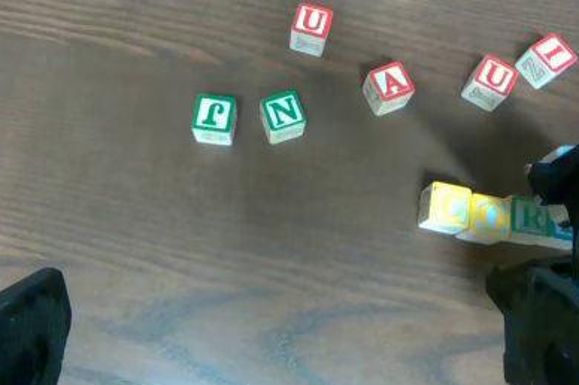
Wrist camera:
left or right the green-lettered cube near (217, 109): Left.
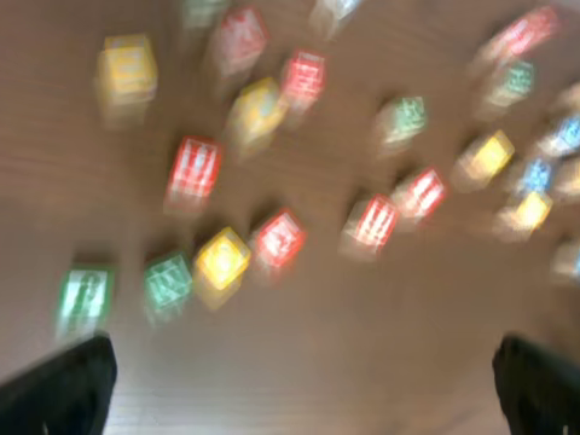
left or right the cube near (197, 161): Left.
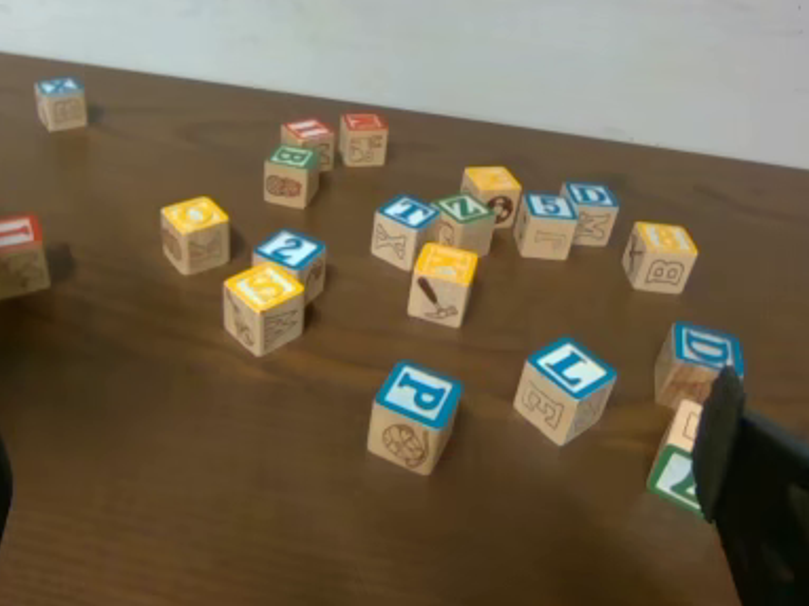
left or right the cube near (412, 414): Right.
